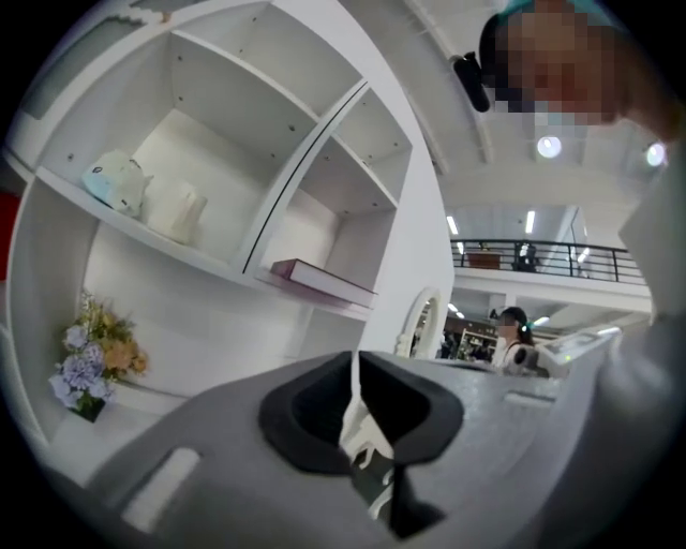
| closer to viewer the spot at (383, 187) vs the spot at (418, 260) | the spot at (383, 187) |
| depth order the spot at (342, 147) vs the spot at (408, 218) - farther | the spot at (408, 218) |
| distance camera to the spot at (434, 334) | 134 centimetres |
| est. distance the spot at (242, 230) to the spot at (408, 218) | 89 centimetres |
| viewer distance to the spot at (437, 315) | 129 centimetres |
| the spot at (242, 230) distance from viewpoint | 38 centimetres |
